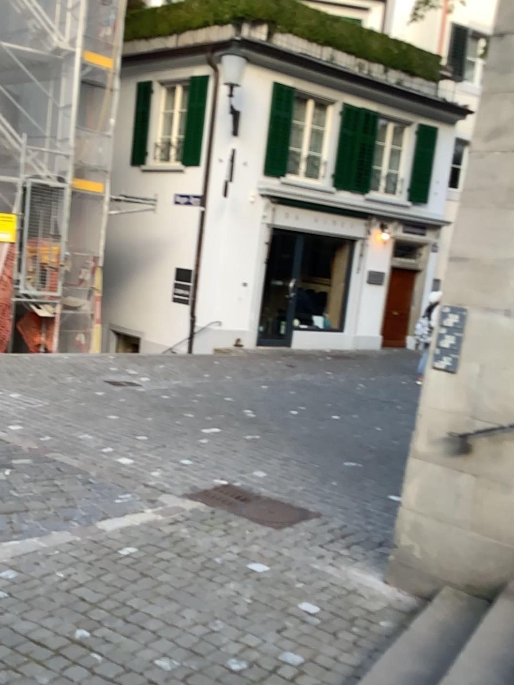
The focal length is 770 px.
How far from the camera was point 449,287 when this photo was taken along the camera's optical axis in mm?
4186

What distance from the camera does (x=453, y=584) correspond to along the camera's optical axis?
415 cm

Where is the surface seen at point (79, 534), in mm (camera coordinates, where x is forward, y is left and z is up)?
(4759, 1091, -1177)

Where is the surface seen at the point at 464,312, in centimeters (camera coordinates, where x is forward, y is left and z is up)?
(414, -112, 16)

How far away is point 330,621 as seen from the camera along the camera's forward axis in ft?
12.6

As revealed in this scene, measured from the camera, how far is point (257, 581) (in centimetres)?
427

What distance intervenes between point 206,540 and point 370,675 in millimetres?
1799

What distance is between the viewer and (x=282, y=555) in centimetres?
470

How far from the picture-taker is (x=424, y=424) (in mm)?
4249

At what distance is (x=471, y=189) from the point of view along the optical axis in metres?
4.15

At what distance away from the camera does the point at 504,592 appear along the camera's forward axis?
390cm

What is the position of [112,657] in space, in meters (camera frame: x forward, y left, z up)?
(3.27, 0.61, -1.33)

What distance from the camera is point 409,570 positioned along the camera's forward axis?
14.1 feet
